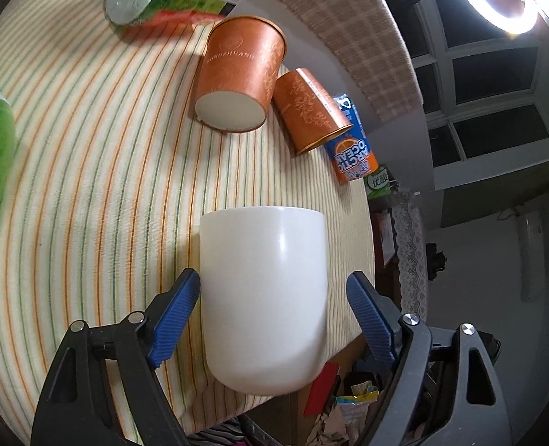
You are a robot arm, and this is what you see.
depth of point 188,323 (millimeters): 119
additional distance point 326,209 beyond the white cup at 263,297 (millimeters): 194
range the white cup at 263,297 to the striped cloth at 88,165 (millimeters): 112
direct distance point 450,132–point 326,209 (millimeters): 1956
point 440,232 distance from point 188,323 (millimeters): 2517
